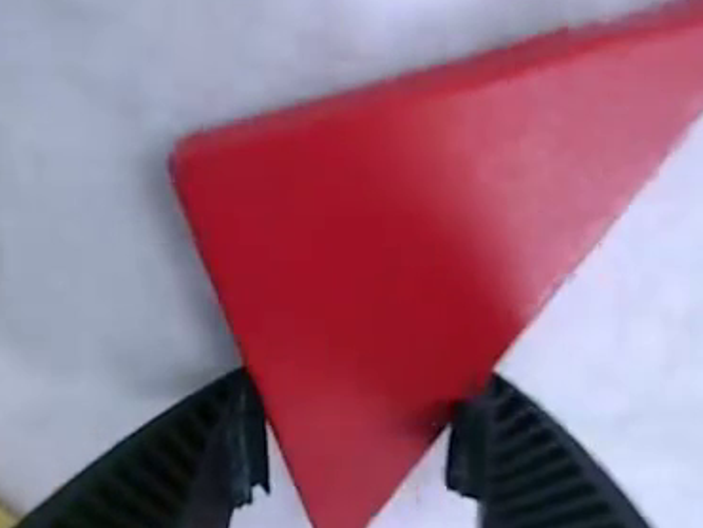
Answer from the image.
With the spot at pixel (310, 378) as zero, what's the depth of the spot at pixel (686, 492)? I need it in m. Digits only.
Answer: 0.020
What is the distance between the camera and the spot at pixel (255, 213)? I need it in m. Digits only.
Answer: 0.110
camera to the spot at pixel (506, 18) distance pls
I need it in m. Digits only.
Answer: 0.107
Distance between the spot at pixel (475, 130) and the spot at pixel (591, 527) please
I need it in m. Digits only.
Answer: 0.048
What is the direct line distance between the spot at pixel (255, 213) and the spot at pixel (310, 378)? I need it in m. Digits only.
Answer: 0.027
